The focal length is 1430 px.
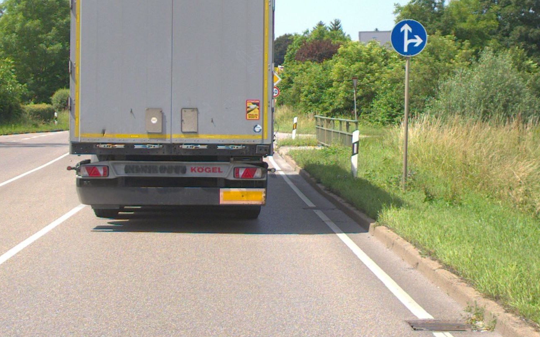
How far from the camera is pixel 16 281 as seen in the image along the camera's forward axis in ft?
41.7

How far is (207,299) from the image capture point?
11743 millimetres

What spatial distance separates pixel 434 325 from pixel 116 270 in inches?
166

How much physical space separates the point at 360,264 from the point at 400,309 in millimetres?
3334

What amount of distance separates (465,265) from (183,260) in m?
3.43

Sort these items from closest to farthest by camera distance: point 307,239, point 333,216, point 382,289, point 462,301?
point 462,301 → point 382,289 → point 307,239 → point 333,216

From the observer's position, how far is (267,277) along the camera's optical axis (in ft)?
43.8

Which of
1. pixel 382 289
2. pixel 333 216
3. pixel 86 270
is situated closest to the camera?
pixel 382 289

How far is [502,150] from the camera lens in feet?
96.3

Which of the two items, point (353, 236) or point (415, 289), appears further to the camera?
point (353, 236)

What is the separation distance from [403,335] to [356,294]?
2.24m

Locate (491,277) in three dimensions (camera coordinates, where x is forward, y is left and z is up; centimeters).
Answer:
(1127, -173, -84)

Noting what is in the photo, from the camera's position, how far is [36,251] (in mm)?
15251

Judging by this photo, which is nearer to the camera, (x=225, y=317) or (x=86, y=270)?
(x=225, y=317)

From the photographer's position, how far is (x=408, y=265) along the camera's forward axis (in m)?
14.6

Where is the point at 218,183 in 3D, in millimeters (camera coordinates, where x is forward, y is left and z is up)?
(18573, 670, -196)

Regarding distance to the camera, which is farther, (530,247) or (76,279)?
(530,247)

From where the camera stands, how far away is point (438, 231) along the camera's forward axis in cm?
1498

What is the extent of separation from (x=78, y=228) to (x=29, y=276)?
5103mm

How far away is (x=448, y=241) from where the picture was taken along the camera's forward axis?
1418cm

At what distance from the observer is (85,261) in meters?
14.5

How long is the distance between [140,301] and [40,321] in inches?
51.3

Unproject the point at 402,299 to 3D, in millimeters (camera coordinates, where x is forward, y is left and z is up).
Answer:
(11947, -1095, -1080)
